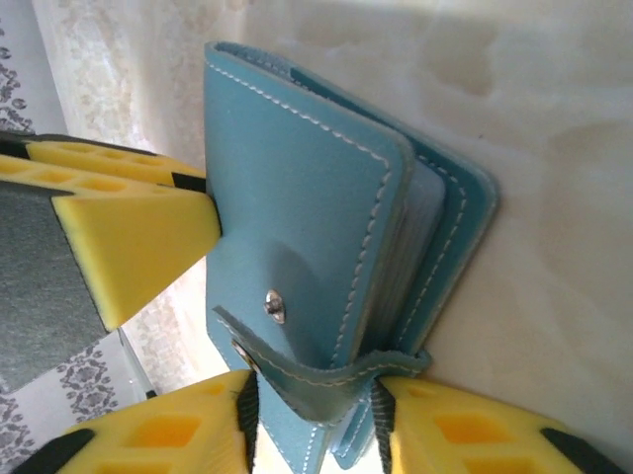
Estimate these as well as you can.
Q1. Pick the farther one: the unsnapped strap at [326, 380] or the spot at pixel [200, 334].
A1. spot at pixel [200, 334]

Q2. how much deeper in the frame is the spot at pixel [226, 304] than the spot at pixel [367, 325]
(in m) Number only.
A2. 0.051

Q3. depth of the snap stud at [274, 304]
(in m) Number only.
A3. 0.097

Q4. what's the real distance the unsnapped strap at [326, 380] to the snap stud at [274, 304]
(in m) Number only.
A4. 0.026

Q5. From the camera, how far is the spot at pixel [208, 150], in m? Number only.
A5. 0.107

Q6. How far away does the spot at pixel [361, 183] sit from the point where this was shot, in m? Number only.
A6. 0.062

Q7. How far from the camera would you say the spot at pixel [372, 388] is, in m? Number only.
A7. 0.088

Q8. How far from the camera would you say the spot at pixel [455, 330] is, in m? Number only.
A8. 0.077

